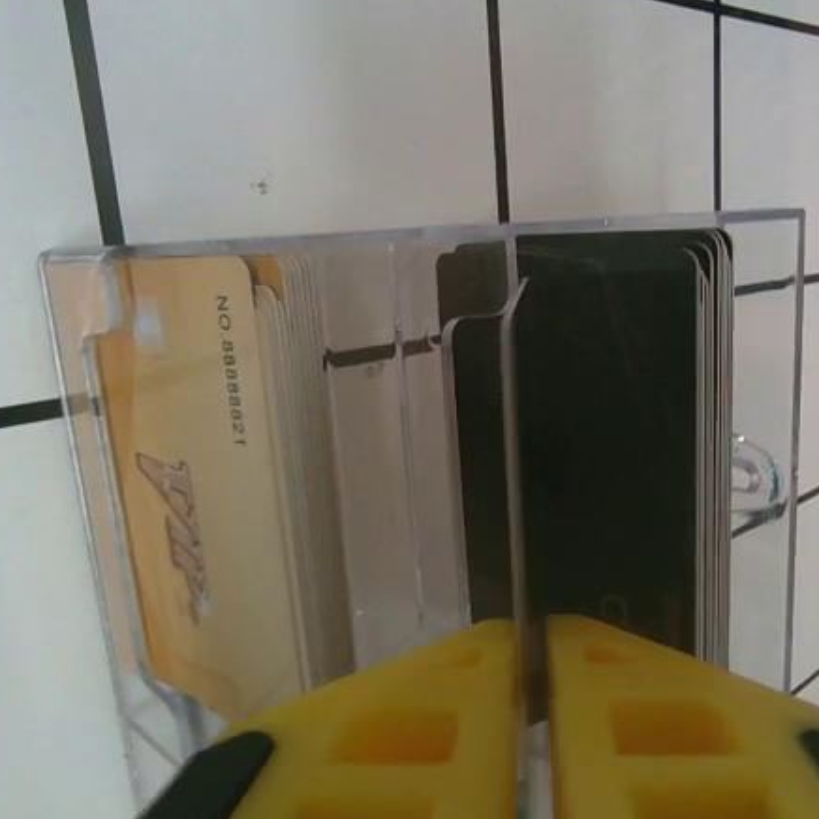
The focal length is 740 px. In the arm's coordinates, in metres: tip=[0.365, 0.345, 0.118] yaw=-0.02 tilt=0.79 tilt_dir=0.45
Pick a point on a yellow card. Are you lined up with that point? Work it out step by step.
Yellow card: pixel (200, 489)
Where the gripper would land if it went straight down: (353, 561)
Gap right in the picture ≈ -0.019 m
Gap up in the picture ≈ 0.013 m
Picture right, in the arm's axes = (cos(yaw), sin(yaw)) = (cos(-0.02), sin(-0.02)) = (1.000, -0.020)
Picture up, in the arm's axes = (-sin(yaw), cos(yaw)) = (0.020, 1.000)
Move = gap right × picture right + gap up × picture up = -0.019 × (1.000, -0.020) + 0.013 × (0.020, 1.000) = (-0.019, 0.013) m
New position = tip + move = (0.365, 0.345) + (-0.019, 0.013) = (0.346, 0.358) m
Distance to move = √((-0.019)² + 0.013²) = 0.023 m
Lined up (within 0.02 m)? 0.023 ≥ 0.02, so no
